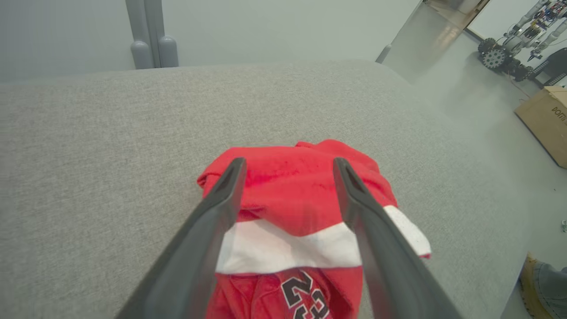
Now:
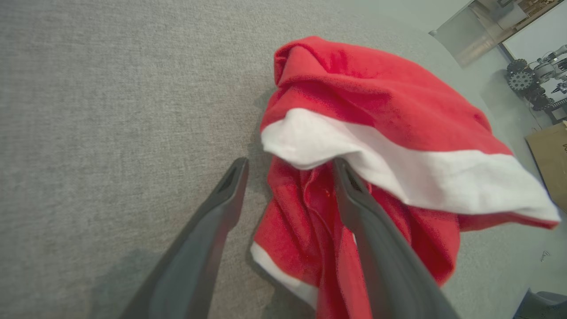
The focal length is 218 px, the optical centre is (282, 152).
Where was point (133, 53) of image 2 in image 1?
[107, 192]
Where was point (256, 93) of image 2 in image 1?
[202, 192]
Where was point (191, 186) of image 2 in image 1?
hidden
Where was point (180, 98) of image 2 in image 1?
[143, 217]
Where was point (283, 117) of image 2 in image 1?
hidden
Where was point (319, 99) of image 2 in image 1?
hidden
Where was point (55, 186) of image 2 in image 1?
[69, 307]
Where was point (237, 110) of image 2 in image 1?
[187, 212]
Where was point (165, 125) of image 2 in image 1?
[134, 242]
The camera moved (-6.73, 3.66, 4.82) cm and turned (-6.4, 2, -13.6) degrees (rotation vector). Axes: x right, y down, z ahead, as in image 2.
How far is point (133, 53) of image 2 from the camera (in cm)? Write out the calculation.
Same point in image 1: (107, 192)
Lens distortion: small
Corrected for the turn = (107, 192) rotated by (6.4, -2, 13.6) degrees = (93, 124)
Disparity in y = 124 - 53 = 71 px
Pixels from centre = 124 - 152 = -28 px
Depth = (focal length * move down - pixels from centre * move ahead) / disparity = (218 * 3.66 - (-28) * 4.82) / 71 = (797.88 - (-134.96)) / 71 = 932.84 / 71 = 13.1 cm
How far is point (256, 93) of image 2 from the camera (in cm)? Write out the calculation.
Same point in image 1: (202, 192)
Lens distortion: small
Corrected for the turn = (202, 192) rotated by (6.4, -2, 13.6) degrees = (190, 147)
Disparity in x = 190 - 256 = -66 px
Pixels from centre = 190 - 282 = -92 px
Depth = (focal length * move right - pixels from centre * move ahead) / disparity = (218 * (-6.73) - (-92) * 4.82) / (-66) = (-1467.14 - (-443.44)) / (-66) = -1023.7 / (-66) = 15.5 cm
